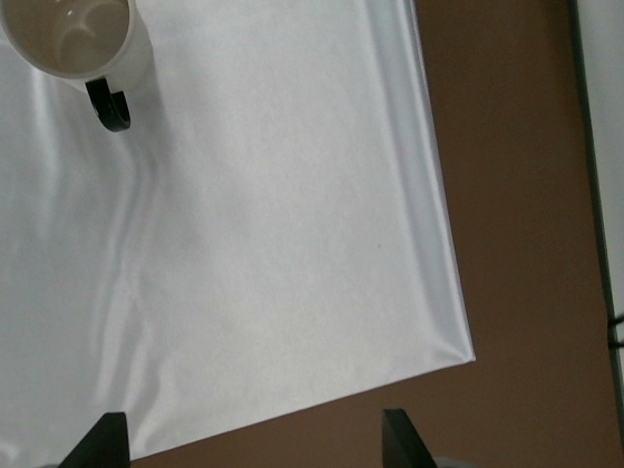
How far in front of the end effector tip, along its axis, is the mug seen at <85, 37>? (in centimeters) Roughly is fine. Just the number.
25
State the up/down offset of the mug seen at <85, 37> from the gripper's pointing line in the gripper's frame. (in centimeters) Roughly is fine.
up 23
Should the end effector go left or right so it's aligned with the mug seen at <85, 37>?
left
